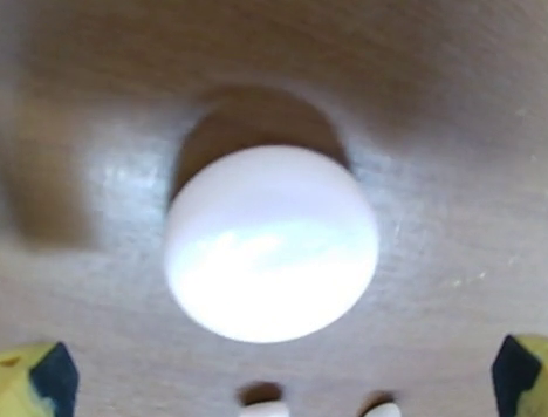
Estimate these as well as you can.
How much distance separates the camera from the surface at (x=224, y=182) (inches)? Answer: I'd estimate 4.0 inches.
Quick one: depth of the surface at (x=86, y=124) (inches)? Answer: The surface at (x=86, y=124) sits about 4.0 inches away.
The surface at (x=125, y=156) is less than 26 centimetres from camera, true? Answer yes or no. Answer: Yes.
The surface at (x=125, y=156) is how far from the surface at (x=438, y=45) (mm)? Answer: That's roughly 76 millimetres.
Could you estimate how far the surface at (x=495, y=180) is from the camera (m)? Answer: About 0.127 metres.
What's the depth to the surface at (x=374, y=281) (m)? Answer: It's roughly 0.139 metres from the lens.
